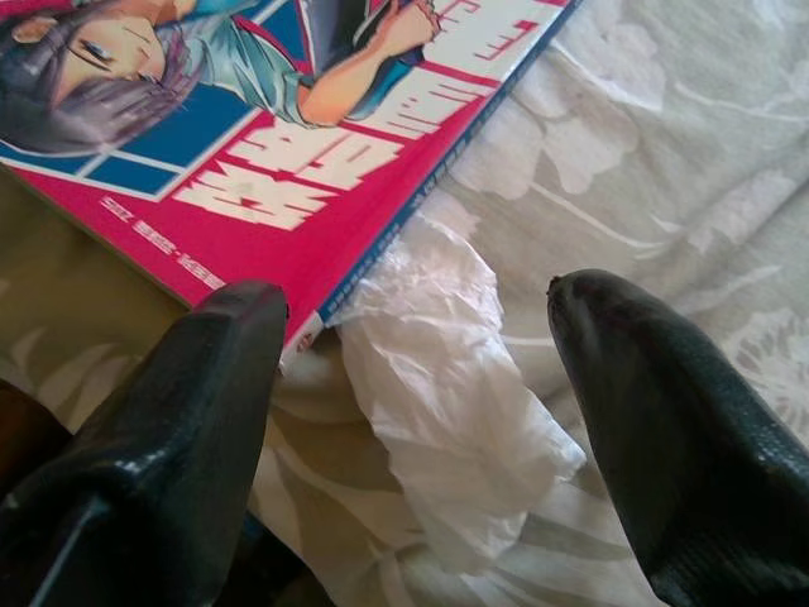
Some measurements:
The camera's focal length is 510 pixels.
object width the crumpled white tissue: 4 centimetres
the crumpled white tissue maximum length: 8 centimetres
